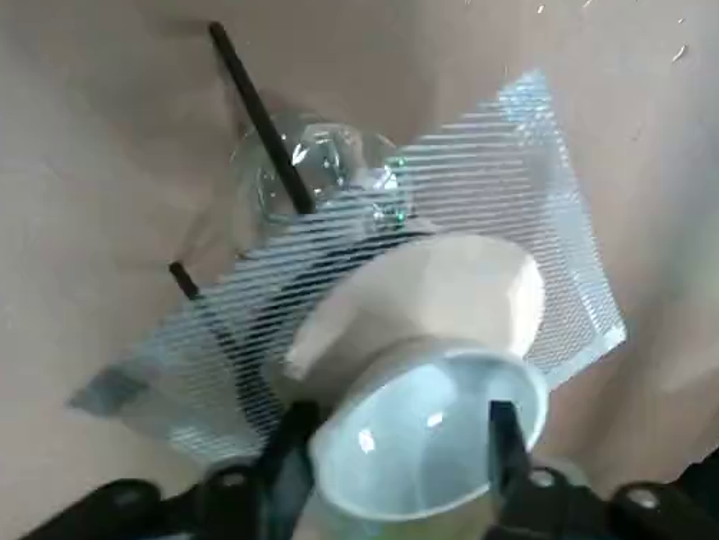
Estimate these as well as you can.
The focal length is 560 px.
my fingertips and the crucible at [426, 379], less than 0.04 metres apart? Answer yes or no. Yes
